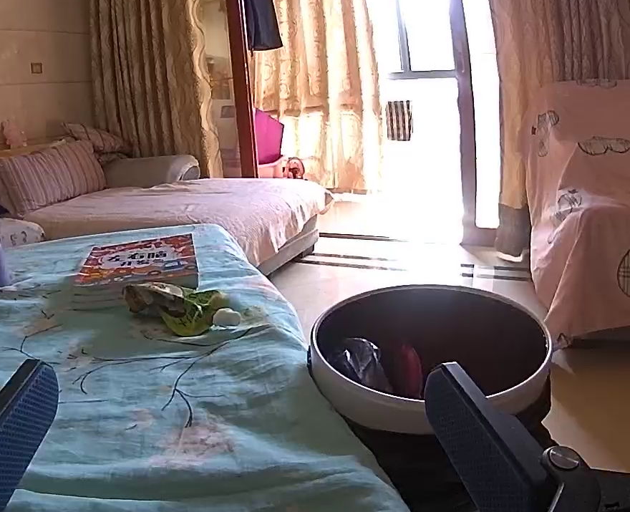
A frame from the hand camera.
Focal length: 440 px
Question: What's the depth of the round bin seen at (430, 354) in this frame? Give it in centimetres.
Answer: In camera coordinates, the round bin seen at (430, 354) has a depth of 44.0 cm.

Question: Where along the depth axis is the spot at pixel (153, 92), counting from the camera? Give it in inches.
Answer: The spot at pixel (153, 92) lies at roughly 102.4 in from the camera.

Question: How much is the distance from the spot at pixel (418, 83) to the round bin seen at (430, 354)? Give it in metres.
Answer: In the real scene, the spot at pixel (418, 83) and the round bin seen at (430, 354) are separated by 3.429 m, point to point.

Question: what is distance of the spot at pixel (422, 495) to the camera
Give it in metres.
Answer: In this image, the depth of the spot at pixel (422, 495) is roughly 0.259 m.

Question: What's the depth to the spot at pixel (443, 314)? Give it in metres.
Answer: The spot at pixel (443, 314) appears at a camera distance of 0.435 m.

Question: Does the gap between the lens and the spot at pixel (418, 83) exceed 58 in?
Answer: Yes

